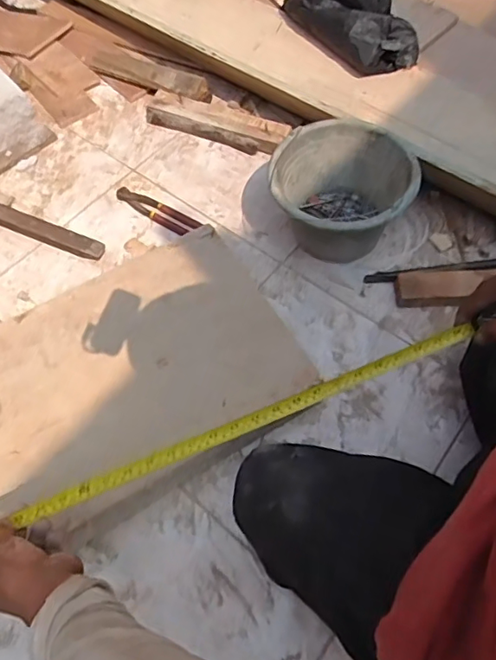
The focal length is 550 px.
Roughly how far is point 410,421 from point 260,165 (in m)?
0.591

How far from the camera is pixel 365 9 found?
1.085 m

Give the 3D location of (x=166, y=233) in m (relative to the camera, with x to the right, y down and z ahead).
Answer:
(-0.155, -0.190, 1.029)

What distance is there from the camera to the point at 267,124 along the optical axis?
1.096 metres

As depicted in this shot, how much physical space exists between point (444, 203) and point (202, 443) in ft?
2.179

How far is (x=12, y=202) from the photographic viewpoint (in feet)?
3.597

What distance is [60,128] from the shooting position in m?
1.193

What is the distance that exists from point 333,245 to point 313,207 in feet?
0.305

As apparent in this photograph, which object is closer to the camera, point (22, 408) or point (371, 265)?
point (22, 408)

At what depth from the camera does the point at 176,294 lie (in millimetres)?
890

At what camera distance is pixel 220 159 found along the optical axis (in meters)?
1.126

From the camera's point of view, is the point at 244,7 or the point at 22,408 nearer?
the point at 22,408

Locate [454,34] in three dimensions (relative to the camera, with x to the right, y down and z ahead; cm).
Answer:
(42.2, -60.6, 104.4)

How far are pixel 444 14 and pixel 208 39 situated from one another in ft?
1.771

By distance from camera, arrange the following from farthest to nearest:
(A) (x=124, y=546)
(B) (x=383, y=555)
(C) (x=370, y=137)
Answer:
(C) (x=370, y=137)
(A) (x=124, y=546)
(B) (x=383, y=555)

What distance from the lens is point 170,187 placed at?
109.9cm

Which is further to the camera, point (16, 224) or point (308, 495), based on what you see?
point (16, 224)

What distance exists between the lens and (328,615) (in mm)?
568

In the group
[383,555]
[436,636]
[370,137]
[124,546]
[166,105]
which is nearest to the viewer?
[436,636]

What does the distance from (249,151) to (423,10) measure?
50.0 centimetres

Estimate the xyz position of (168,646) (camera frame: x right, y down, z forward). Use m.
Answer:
(-0.060, 0.234, 0.440)

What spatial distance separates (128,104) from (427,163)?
0.710m

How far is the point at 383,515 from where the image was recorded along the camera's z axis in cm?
61.4
